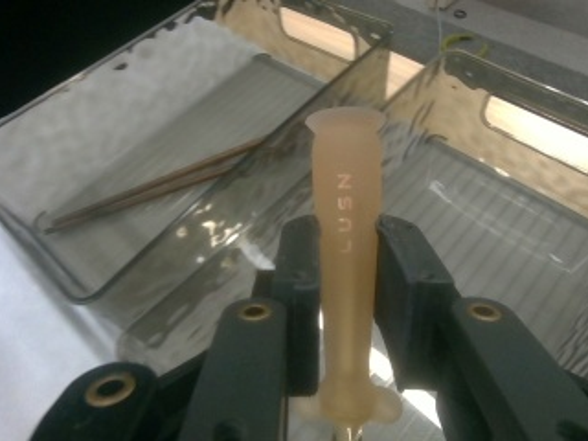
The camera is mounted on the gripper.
Query: The spot at (386,142) is how far from the tan utensil handle seen at (344,221)?
[a] 0.384 m [b] 0.193 m [c] 0.097 m [d] 0.763 m
Result: [b]
Query: The spot at (561,254) is how far from the spot at (10,327)?
[a] 0.361 m [b] 0.079 m [c] 0.770 m [d] 0.169 m
Result: [a]
Query: The spot at (302,100) is how far from the spot at (366,63)?
[a] 0.094 m [b] 0.048 m
Result: [a]
Query: The spot at (76,210) is how far from the spot at (418,147)?
[a] 0.268 m [b] 1.369 m [c] 0.462 m [d] 0.795 m
Result: [a]
